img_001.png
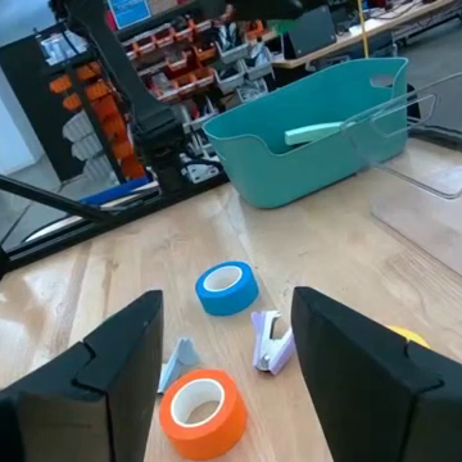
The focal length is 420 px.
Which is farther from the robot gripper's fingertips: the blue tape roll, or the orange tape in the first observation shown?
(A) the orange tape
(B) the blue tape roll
(B) the blue tape roll

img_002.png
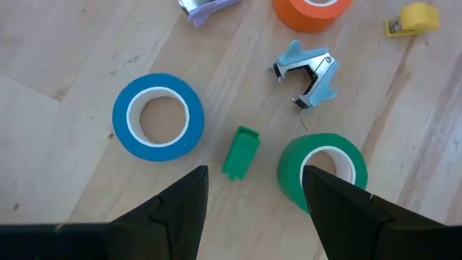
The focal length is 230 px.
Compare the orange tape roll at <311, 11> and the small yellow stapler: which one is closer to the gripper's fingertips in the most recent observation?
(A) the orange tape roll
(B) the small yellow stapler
(A) the orange tape roll

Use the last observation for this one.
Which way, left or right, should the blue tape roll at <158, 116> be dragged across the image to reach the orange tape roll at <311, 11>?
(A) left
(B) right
(B) right

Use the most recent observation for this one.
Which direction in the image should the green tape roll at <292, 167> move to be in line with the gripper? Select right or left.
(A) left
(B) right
(A) left

